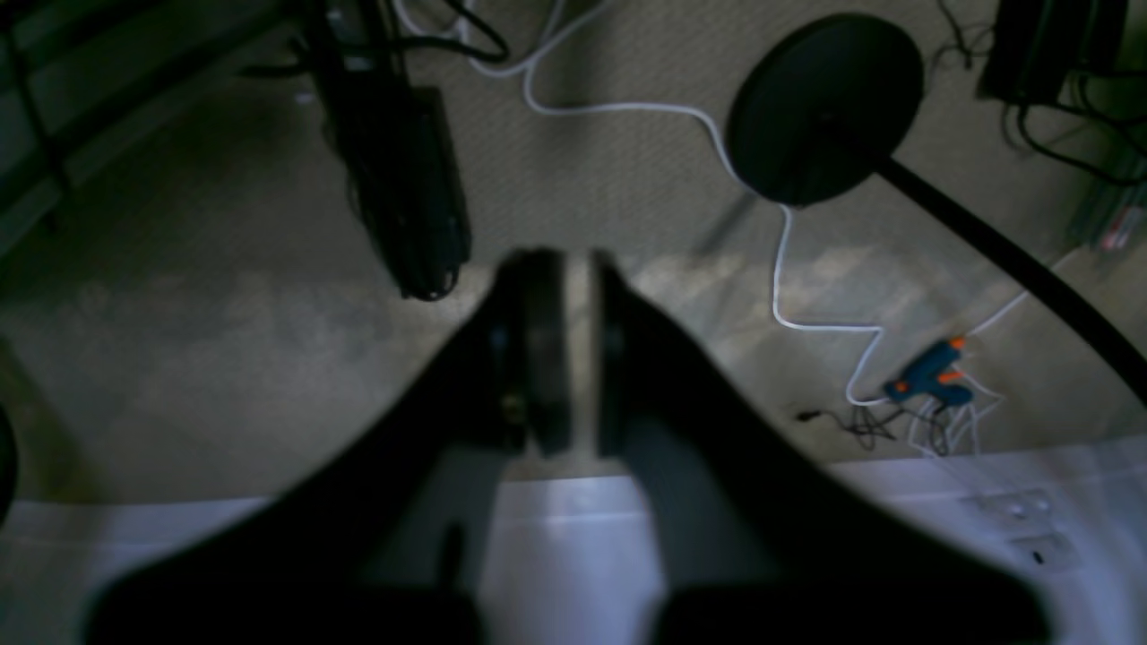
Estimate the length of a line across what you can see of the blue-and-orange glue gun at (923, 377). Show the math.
Physical size ≈ 14.5 cm
Edges: (886, 383), (957, 372)
Size in the image = √((957 - 886)² + (383 - 372)²) = 72 px
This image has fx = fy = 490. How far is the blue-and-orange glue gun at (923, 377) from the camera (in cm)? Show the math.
Depth = focal length × physical size / size in the image = 490 × 14.5 / 72 = 98.7 cm
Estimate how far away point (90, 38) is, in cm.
16.9
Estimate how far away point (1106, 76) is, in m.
0.60
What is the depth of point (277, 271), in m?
0.67
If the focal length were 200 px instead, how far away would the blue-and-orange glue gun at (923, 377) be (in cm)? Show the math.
Depth = focal length × physical size / size in the image = 200 × 14.5 / 72 = 40.3 cm
